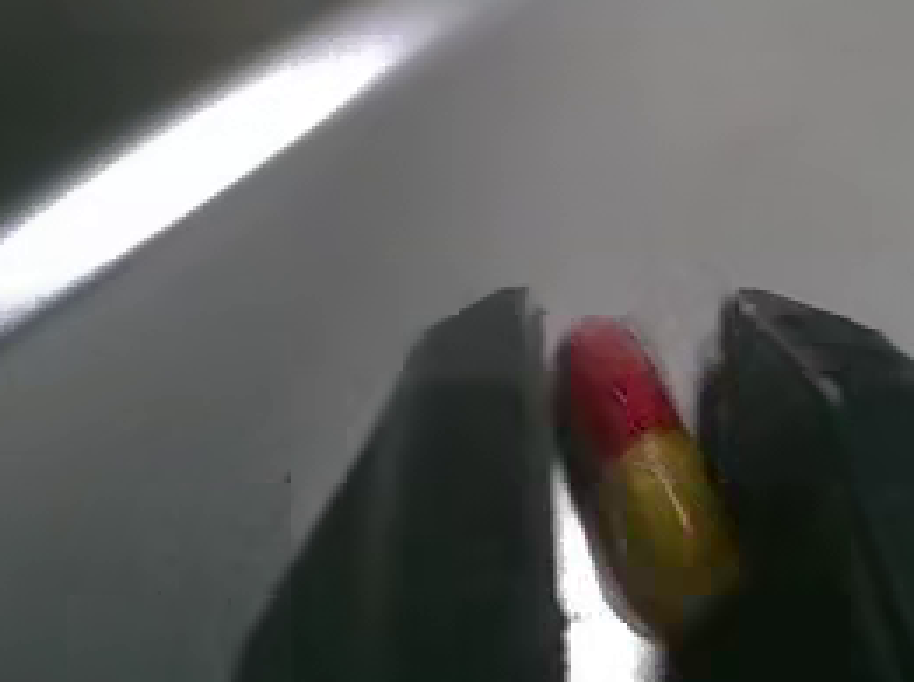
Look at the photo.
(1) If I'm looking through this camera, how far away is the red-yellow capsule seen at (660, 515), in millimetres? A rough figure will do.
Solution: Approximately 92 mm
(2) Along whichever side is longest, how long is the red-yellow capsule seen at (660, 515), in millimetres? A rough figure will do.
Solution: Approximately 22 mm
